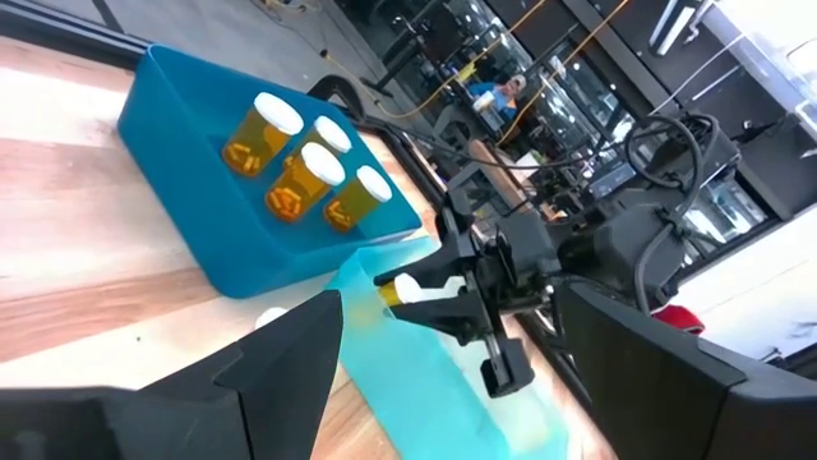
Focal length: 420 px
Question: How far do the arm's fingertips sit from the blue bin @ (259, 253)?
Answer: Roughly 19.0 cm.

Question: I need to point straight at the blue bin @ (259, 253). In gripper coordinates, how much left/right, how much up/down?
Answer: Left 10.9 cm and down 4.7 cm.

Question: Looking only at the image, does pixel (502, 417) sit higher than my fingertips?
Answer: No.

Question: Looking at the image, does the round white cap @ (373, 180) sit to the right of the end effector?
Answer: No.

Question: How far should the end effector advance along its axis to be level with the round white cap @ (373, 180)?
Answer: Roughly 34.6 cm.

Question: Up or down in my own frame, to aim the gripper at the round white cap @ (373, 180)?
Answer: Down.

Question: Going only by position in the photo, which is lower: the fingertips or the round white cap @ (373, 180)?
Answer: The fingertips.

